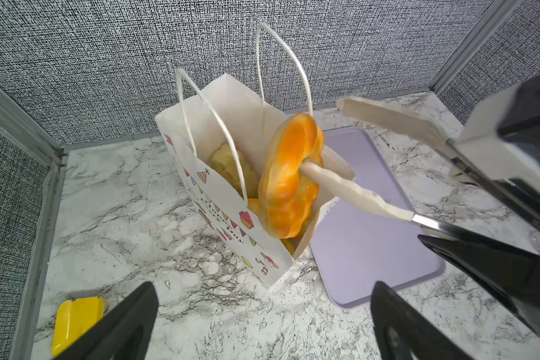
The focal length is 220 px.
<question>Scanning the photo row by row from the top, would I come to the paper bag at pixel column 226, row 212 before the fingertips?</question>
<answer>Yes.</answer>
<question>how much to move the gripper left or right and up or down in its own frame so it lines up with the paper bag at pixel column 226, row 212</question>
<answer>Move the gripper 3.8 cm left and 7.3 cm down.</answer>
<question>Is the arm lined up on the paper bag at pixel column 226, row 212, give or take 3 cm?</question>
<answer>No</answer>
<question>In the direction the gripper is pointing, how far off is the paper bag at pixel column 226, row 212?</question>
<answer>The paper bag at pixel column 226, row 212: 15.0 cm.</answer>
